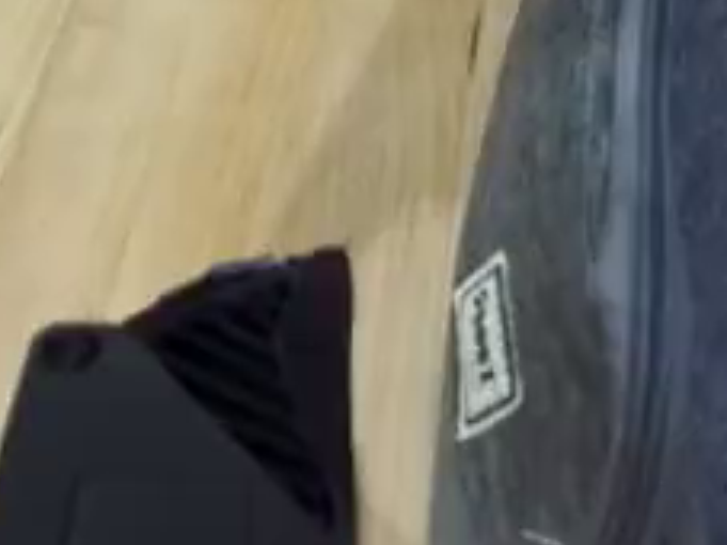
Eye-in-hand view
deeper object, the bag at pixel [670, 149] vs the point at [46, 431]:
the bag at pixel [670, 149]
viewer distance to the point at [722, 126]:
20 centimeters
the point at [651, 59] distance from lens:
19 centimeters
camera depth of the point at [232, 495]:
11 centimeters
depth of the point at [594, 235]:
20 centimeters
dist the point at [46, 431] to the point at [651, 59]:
12 centimeters
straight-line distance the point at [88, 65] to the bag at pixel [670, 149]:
23 centimeters
